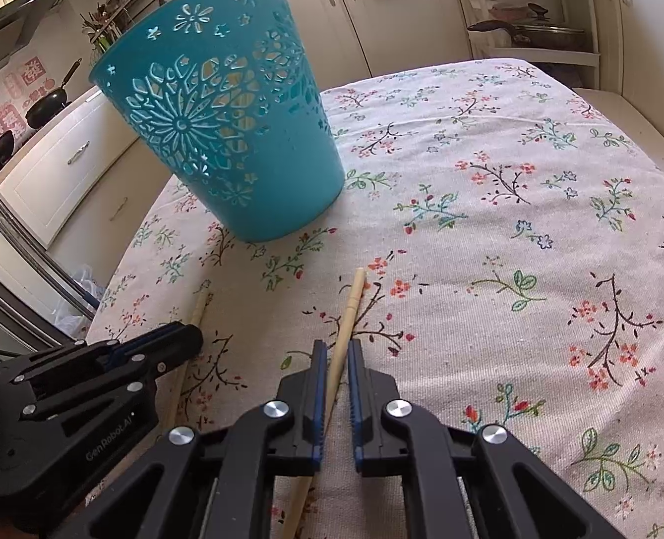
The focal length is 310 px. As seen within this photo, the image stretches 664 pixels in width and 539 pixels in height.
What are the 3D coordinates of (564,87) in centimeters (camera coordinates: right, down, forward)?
(23.1, -18.5, 19.7)

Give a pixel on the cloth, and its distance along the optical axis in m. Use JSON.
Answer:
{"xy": [537, 192], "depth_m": 0.144}

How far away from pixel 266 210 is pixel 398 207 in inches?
3.16

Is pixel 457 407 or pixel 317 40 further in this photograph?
pixel 317 40

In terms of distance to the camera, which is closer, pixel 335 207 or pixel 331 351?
pixel 331 351

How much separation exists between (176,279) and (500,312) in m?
0.22

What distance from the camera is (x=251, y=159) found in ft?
0.50

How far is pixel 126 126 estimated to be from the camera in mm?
1078

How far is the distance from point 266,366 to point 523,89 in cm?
32.4

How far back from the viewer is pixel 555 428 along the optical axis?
0.246ft

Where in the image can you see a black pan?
[49,103]

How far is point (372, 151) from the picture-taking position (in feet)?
0.74

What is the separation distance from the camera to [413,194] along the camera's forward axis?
0.18m

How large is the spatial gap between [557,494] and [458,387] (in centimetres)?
6.4

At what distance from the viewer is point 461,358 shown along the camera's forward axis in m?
0.11

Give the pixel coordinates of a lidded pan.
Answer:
(527,29)

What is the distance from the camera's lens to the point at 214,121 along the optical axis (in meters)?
0.13

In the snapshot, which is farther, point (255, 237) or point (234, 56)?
point (255, 237)

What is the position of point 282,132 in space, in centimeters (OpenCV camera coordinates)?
(-2.7, -7.4, 15.2)

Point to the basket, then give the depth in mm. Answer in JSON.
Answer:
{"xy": [250, 153], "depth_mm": 150}

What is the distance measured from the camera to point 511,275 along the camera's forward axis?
0.401 ft
